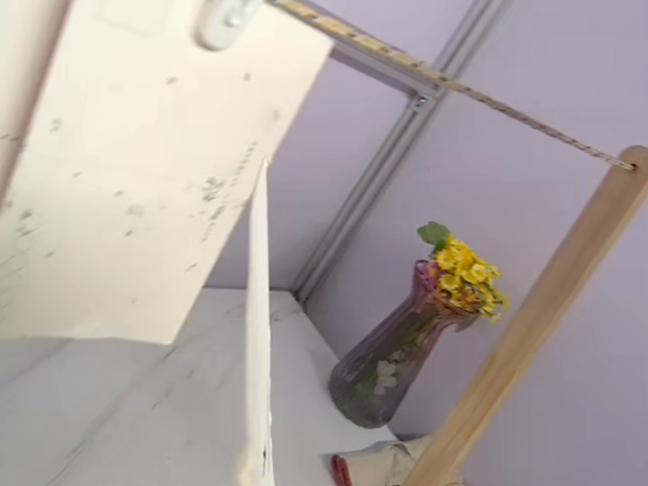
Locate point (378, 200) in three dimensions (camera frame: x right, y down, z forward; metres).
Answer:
(0.080, -0.063, 0.975)

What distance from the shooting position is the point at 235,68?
0.662 ft

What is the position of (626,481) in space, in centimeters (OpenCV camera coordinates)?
(34.9, 26.3, 74.3)

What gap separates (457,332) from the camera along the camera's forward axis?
0.893 meters

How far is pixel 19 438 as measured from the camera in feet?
1.687

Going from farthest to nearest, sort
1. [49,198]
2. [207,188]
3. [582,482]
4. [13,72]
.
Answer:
[582,482] > [207,188] > [49,198] > [13,72]

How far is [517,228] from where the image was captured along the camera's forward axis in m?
0.838

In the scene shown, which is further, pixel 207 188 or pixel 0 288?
pixel 207 188

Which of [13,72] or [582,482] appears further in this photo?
[582,482]

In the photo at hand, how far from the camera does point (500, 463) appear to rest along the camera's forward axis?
83.1cm

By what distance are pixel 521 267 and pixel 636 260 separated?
133mm

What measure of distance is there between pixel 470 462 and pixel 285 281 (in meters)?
0.385

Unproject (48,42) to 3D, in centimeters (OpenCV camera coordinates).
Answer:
(-8.0, -5.4, 16.7)

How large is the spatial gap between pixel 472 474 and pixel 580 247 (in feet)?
1.634

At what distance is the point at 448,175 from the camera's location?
0.903m

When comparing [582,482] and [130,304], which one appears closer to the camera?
[130,304]

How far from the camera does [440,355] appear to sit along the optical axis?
0.914 metres

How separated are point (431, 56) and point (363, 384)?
17.59 inches

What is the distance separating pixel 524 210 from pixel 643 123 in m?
0.162

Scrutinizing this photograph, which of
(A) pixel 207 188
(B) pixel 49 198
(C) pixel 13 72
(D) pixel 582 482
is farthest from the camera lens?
(D) pixel 582 482

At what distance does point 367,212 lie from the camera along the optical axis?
98.5 cm

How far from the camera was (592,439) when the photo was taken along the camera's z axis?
2.523 feet

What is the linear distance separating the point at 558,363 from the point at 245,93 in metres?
0.696
